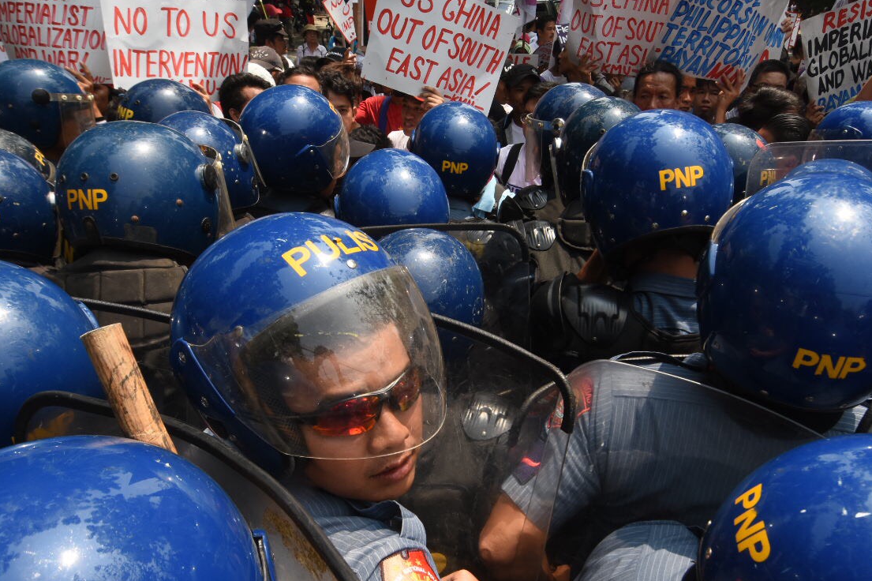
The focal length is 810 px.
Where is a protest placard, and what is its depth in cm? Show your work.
Location: (437, 41)
Opposite edges: (373, 20), (504, 61)
Apparent span = √((504 − 373)² + (61 − 20)²) = 137 px
True span ≈ 45.3 cm
Distance from the camera = focal length × true span / apparent span = 810 × 45.3 / 137 = 267.8 cm
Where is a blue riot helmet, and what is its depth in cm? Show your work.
Location: (308, 342)
Opposite edges: (185, 279), (440, 414)
Apparent span = √((440 − 185)² + (414 − 279)²) = 289 px
True span ≈ 29.2 cm
Distance from the camera = focal length × true span / apparent span = 810 × 29.2 / 289 = 81.8 cm
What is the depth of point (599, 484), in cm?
100.1
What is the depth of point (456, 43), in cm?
267.5
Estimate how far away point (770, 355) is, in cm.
93.6
